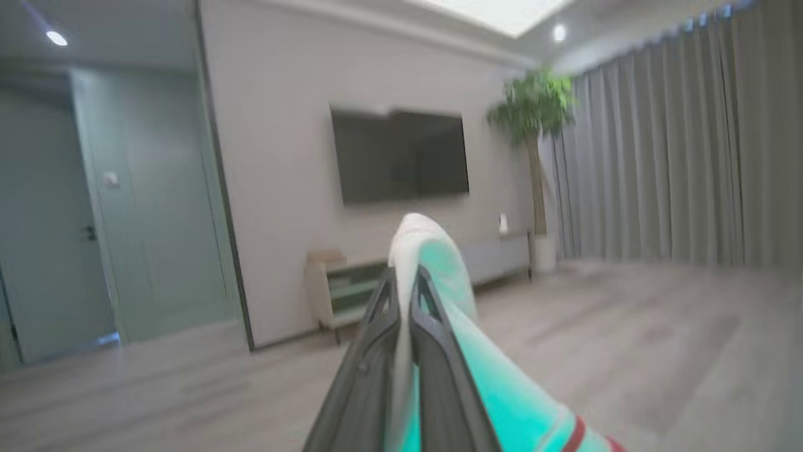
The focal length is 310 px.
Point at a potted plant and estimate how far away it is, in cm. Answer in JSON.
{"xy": [531, 115], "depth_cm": 284.1}
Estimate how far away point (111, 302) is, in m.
2.497
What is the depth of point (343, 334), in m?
2.096
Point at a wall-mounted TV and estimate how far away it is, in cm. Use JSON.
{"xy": [399, 148], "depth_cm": 240.3}
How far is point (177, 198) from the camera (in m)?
2.744
